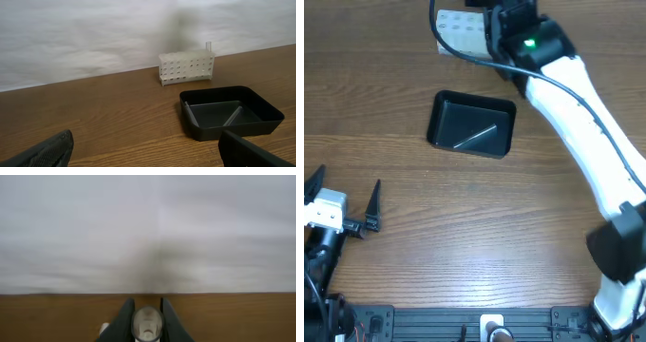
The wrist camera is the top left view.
**Question:** In the left-right direction, how far is the white rack at (186, 68) from the fingers in metres? A rough figure will do.
**Answer:** The left/right gap between the gripper fingers and the white rack at (186, 68) measures 0.12 m to the right.

**Question:** Please find the distance between the slanting tube at (233, 115) and the gripper's fingertips. Answer in metres. A rough figure will do.
**Answer:** The gap from the gripper tips to the slanting tube at (233, 115) is around 0.34 m.

**Question:** Measured only along the gripper's pointing direction, how far away from the fingertips is the white rack at (186, 68) in metres? A rough figure will do.
**Answer:** The along-axis distance from the fingertips to the white rack at (186, 68) works out to 0.40 m.

